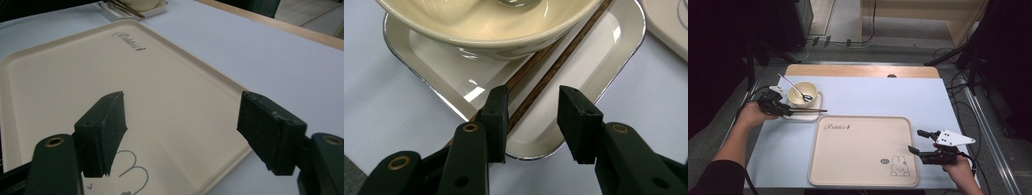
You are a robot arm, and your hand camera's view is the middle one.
The distance of the point at [449, 129] from the chopsticks at [557, 64] is about 9.6 cm.
In this image, the depth of the bowl at [485, 24] is roughly 13.1 cm.
The depth of the chopsticks at [557, 64] is 13.6 cm.
The small white plate at [603, 49] appears at a camera distance of 14.4 cm.
